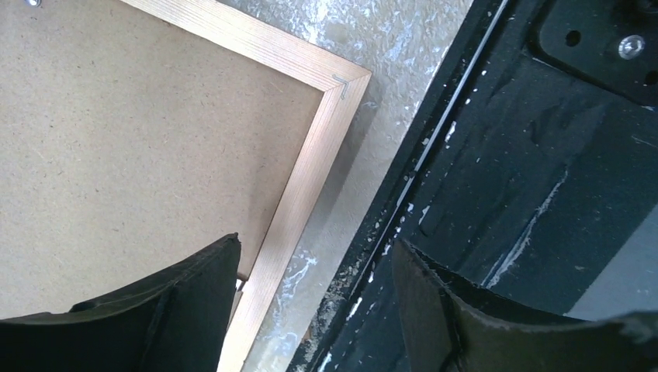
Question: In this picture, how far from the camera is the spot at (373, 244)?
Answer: The depth is 18.2 cm.

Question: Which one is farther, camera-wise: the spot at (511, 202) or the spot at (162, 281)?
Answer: The spot at (511, 202) lies farther out.

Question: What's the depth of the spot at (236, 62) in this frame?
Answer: Roughly 15.0 cm from the viewpoint.

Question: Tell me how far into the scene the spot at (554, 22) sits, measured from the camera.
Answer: I'd estimate 14.0 cm.

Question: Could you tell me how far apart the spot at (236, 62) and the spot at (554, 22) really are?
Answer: About 13.9 cm, straight-line.

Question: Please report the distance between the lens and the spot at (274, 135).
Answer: Somewhere near 16.1 cm.

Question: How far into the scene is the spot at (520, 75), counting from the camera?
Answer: 15.1 cm.

